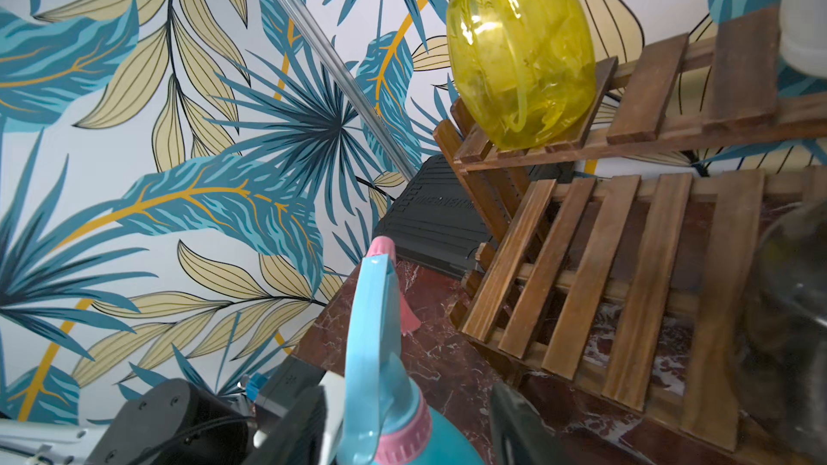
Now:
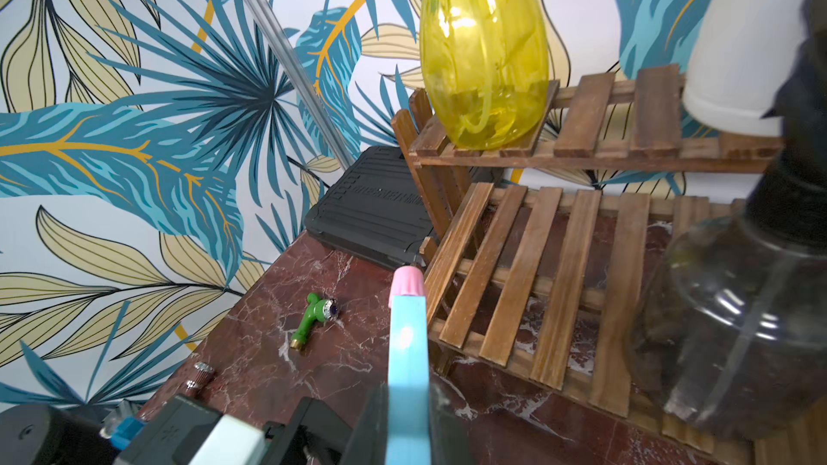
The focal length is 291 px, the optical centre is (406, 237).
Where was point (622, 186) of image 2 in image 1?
[736, 161]
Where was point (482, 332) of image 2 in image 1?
[546, 342]
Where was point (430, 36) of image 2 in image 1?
[456, 47]
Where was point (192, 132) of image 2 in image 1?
[278, 167]
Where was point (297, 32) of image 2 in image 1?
[356, 63]
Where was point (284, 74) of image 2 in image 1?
[349, 102]
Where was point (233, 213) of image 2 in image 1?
[314, 233]
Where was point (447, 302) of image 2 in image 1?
[510, 310]
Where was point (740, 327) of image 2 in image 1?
out of view
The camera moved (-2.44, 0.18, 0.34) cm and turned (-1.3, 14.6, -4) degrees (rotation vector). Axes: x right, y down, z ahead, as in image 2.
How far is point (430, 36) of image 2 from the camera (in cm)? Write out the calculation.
In image 1: (456, 47)
Lens distortion: small, but non-square pixels can throw off triangulation
Depth by eye ≈ 19.9 cm
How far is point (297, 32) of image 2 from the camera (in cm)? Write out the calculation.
In image 1: (356, 63)
Lens distortion: small, but non-square pixels can throw off triangulation
Depth by eye ≈ 65.4 cm
